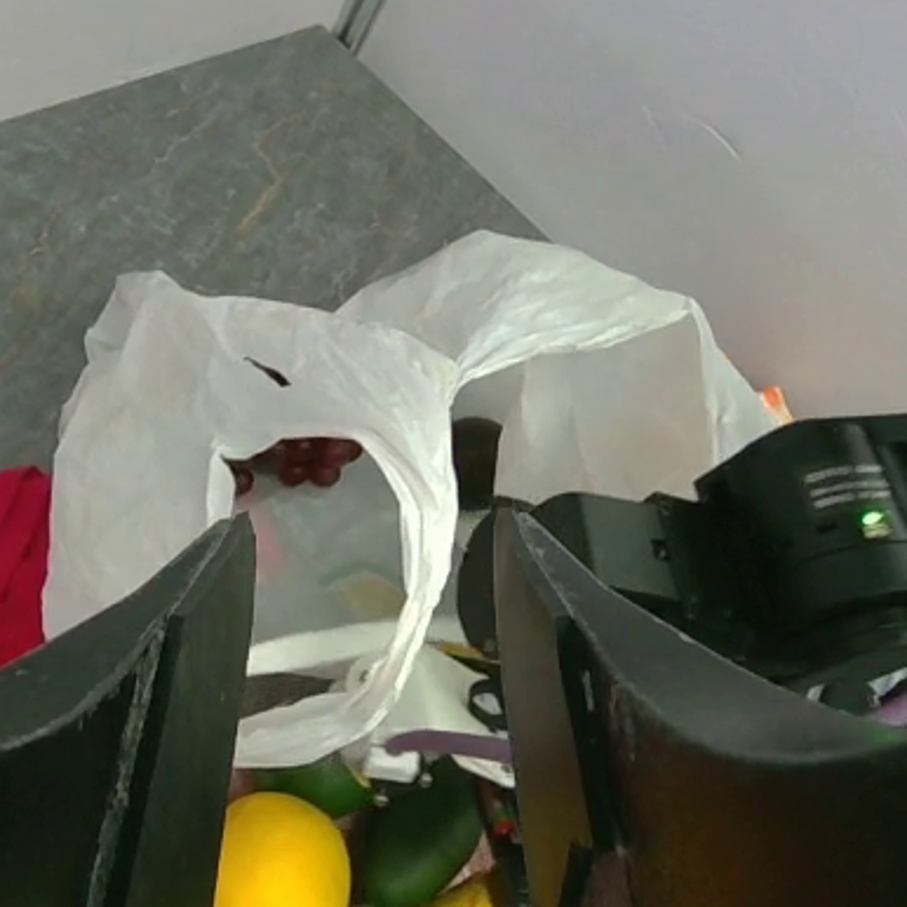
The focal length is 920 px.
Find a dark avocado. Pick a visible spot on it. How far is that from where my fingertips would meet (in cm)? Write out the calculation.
Where the fingertips would meet: at (371, 534), depth ≈ 14.9 cm
Dark avocado: at (421, 840), depth ≈ 46.6 cm
Ahead = object depth - fingertip depth = 46.6 - 14.9 = 31.7 cm
Right of the fingertips ≈ 2.2 cm
Down from the fingertips ≈ 19.6 cm
Distance = √(ahead² + right² + down²) = √(31.7² + 2.2² + 19.6²) = 37.3 cm
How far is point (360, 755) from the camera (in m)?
0.356
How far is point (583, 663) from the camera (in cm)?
9.0
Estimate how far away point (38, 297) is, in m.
0.612
